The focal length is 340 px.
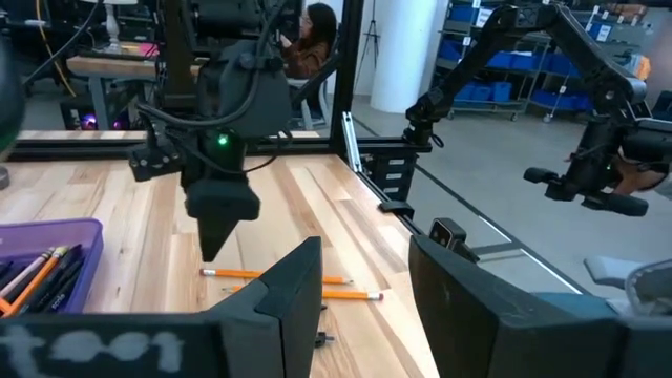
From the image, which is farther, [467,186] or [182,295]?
[467,186]

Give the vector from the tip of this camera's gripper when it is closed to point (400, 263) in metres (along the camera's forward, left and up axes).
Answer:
(0.380, -0.079, -0.082)

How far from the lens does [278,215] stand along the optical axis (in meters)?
0.566

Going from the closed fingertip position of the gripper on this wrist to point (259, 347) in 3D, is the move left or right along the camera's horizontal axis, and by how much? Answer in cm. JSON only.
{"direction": "left", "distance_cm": 2.0}

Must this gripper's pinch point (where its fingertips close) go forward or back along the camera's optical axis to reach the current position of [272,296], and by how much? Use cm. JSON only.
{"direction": "back", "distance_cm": 4.3}

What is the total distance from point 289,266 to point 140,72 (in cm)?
200.3

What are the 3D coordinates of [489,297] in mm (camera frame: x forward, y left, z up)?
(67, -30, -21)

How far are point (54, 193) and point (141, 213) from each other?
159mm

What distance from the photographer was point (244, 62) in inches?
10.60

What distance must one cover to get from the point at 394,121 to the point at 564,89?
2.776m

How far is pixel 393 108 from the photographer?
419.8cm

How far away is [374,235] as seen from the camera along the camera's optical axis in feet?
1.787

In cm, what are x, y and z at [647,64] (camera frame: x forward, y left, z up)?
(408.7, -374.6, 155.4)

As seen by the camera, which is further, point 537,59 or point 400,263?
point 537,59

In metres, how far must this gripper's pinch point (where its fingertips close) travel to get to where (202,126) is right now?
0.216

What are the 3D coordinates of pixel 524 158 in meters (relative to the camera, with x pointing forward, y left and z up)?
(3.705, -2.038, 0.380)

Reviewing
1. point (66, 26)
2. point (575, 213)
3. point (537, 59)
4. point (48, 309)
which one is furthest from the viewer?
point (537, 59)

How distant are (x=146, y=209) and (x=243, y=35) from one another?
0.347m

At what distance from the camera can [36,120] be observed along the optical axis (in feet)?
9.299

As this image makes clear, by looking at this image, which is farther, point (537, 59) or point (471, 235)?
point (537, 59)

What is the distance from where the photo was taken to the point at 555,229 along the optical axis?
7.675 ft

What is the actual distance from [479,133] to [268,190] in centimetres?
431.2

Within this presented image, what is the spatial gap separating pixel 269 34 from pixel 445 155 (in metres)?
3.397

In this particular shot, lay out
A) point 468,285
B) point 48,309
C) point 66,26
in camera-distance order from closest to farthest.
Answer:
point 468,285, point 48,309, point 66,26

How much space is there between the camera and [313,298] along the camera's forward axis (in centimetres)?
8.3

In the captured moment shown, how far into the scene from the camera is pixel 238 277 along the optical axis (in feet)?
1.390

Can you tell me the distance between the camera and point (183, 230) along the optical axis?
49.5 centimetres
